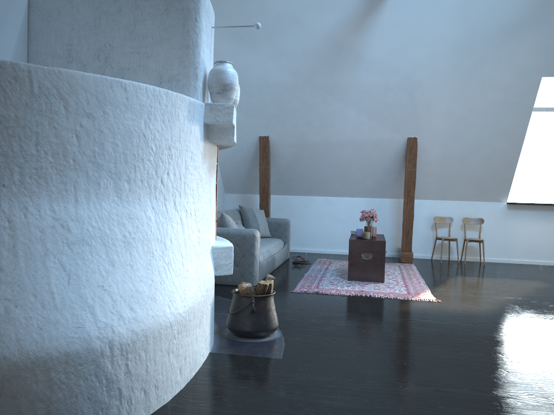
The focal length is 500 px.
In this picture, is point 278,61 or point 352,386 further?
point 278,61

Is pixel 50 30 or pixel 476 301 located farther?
pixel 476 301

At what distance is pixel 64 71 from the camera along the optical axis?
232 centimetres

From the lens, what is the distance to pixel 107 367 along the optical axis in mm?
2094

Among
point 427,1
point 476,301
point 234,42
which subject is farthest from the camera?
point 234,42

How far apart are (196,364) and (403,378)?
46.5 inches

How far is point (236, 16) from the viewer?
6523 mm

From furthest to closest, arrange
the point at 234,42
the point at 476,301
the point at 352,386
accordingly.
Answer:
the point at 234,42, the point at 476,301, the point at 352,386

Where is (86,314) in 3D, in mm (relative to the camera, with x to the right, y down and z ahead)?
(-795, 448, 2095)

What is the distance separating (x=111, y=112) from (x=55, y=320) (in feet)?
3.41

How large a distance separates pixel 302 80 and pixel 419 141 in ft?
6.38

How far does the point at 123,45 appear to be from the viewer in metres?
3.22

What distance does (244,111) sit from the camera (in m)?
7.49

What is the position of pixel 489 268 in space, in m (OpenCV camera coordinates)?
(3.05, 0.88, 7.25)

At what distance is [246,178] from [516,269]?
171 inches

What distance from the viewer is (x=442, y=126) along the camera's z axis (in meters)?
7.15

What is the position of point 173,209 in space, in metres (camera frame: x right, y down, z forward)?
(-0.58, 0.01, 2.83)

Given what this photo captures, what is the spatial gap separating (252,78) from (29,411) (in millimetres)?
5835

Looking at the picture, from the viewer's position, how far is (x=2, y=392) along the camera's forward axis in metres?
1.88

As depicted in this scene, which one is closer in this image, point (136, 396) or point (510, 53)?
point (136, 396)

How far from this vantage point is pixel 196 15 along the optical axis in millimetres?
3151

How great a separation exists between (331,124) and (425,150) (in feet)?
4.78

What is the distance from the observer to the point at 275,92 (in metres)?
7.19
